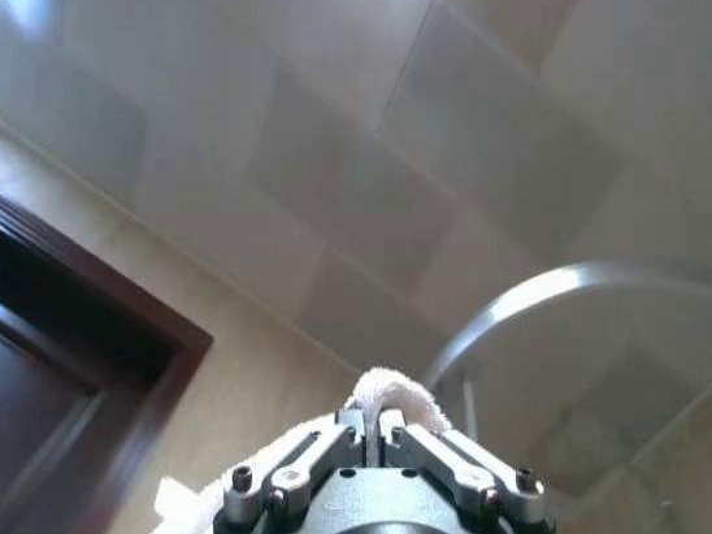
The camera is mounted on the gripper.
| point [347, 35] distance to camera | 39.8 inches |
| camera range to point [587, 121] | 38.8 inches |
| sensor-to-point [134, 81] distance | 43.8 inches |
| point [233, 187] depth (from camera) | 46.7 inches |
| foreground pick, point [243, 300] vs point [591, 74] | point [591, 74] |
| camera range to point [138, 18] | 41.3 inches |
